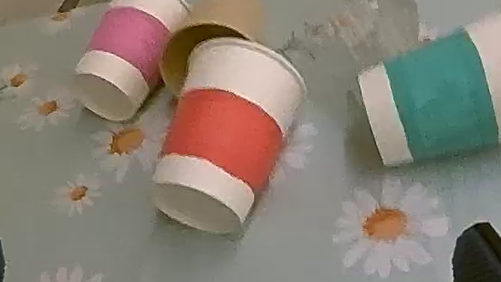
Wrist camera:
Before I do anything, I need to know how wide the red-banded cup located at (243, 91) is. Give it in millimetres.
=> That'd be about 60 millimetres.
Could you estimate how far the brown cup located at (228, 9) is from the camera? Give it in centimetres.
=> Estimated at 37.0 centimetres.
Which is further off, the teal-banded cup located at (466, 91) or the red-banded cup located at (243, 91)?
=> The more distant is the red-banded cup.
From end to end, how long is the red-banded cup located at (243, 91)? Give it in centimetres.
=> It's 10.7 centimetres long.
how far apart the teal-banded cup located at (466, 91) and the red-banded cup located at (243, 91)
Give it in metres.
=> That's roughly 0.117 metres.
